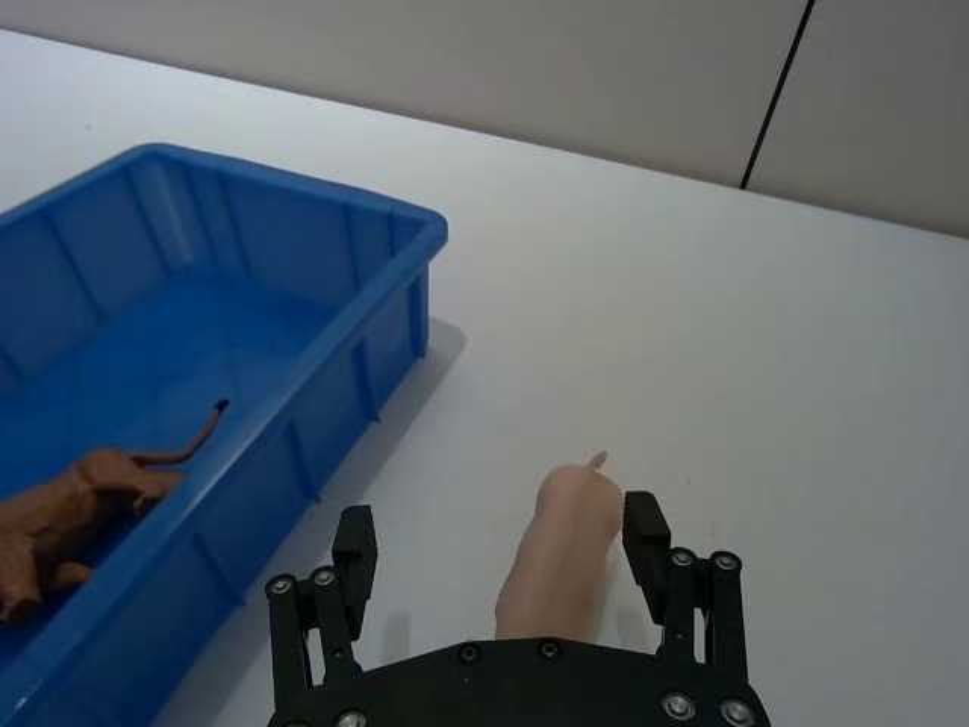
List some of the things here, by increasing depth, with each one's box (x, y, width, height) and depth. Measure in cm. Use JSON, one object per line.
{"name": "brown toy lion", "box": [0, 400, 229, 222], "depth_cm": 20.7}
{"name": "blue plastic bin", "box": [0, 145, 447, 582], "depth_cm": 33.0}

